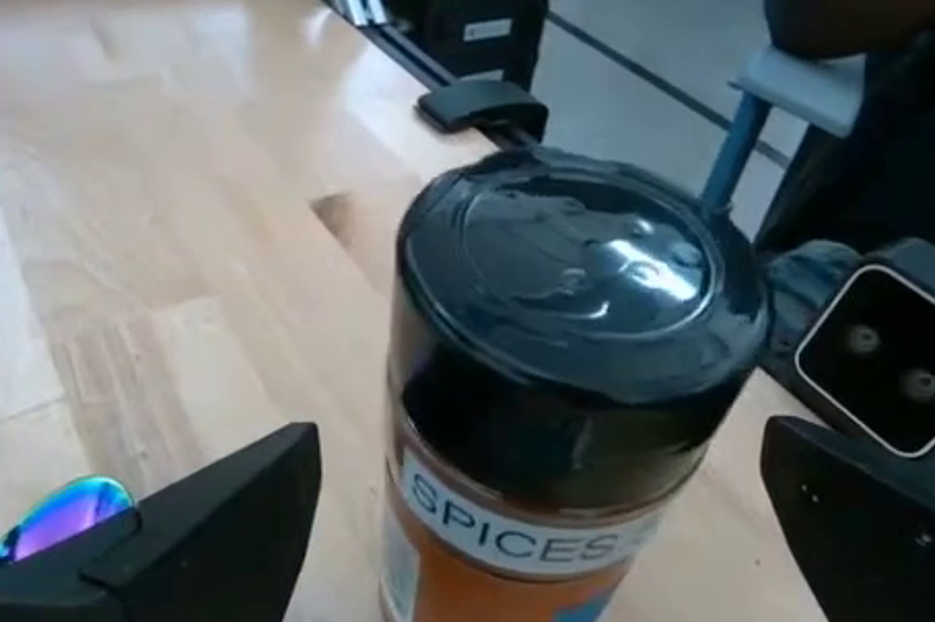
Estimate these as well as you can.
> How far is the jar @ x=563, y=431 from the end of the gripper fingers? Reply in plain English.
Measured at the fingertips, my distance to the jar @ x=563, y=431 is 39mm.
